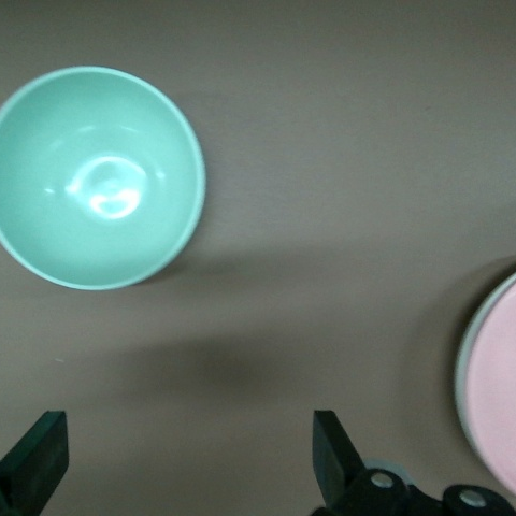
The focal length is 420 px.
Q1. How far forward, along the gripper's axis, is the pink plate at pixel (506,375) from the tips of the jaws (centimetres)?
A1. The approach depth from the fingertips to the pink plate at pixel (506,375) is about 16 centimetres.

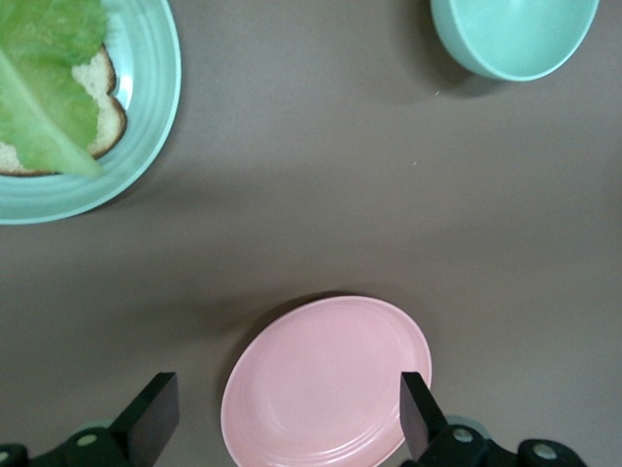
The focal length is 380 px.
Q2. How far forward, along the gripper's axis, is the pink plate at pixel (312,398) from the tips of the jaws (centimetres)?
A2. The approach depth from the fingertips to the pink plate at pixel (312,398) is about 18 centimetres.

